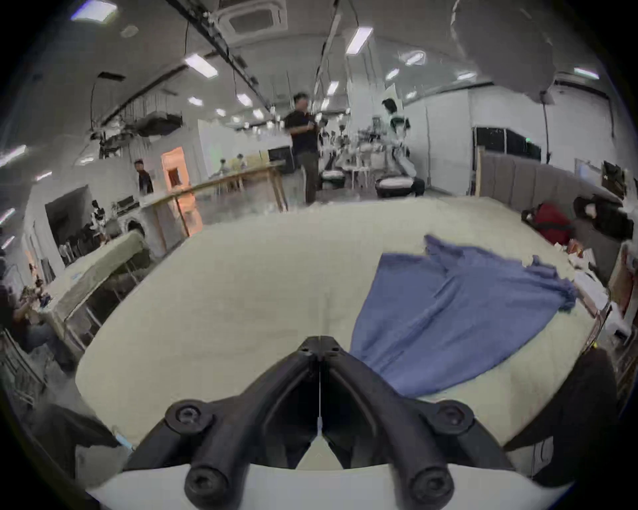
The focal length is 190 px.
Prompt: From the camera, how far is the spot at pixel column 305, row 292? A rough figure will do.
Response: 429 millimeters

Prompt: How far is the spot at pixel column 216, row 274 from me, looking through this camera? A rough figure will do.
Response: 554 millimeters

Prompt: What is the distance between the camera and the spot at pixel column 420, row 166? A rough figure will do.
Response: 3104 millimeters

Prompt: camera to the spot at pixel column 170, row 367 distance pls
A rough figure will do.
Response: 256 millimeters

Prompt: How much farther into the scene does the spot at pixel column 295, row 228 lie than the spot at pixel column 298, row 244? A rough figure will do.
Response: 142 millimeters

